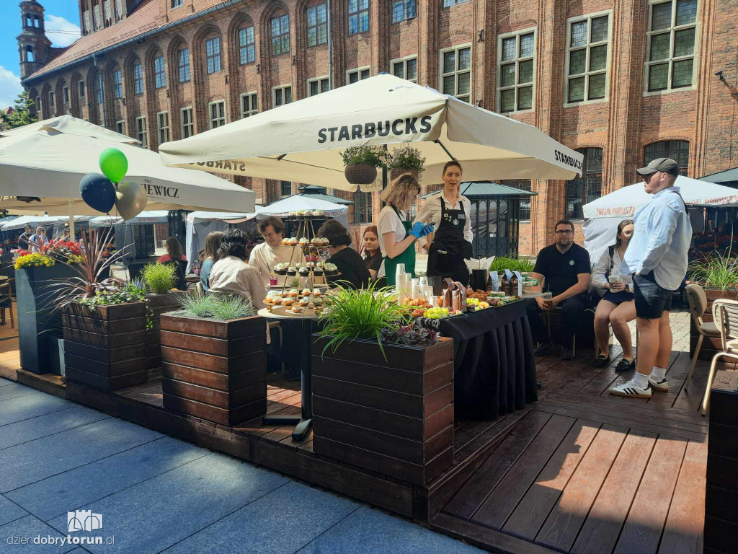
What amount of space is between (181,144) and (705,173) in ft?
54.6

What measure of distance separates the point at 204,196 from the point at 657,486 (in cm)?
537

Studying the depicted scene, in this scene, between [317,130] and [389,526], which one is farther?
[317,130]

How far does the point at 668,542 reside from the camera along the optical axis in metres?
2.27

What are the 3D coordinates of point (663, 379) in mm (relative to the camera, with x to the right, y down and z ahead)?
(2665, 930, 4418)

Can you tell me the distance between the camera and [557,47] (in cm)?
1783

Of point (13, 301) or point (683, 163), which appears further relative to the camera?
point (683, 163)

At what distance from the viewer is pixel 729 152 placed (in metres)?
14.9

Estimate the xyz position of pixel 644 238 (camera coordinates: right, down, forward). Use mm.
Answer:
(2314, -324, 4098)

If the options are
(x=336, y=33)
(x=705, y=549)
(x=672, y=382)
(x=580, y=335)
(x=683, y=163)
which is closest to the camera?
(x=705, y=549)

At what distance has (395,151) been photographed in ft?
18.3

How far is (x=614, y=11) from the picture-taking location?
16.6 meters

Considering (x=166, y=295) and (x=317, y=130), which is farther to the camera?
(x=166, y=295)

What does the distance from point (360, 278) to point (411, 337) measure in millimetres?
1624

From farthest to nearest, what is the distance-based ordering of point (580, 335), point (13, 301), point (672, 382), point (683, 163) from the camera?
point (683, 163) → point (13, 301) → point (580, 335) → point (672, 382)

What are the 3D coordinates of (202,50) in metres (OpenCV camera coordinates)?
(-9.89, -13.39, 28.92)

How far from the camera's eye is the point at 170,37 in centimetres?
2981

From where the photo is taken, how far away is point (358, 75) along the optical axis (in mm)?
22781

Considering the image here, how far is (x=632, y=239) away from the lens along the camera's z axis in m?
4.21

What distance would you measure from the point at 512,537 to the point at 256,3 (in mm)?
28959

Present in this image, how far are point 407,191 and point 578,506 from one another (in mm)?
2577

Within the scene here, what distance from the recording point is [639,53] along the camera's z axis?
16.4 metres

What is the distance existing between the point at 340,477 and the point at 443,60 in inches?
816
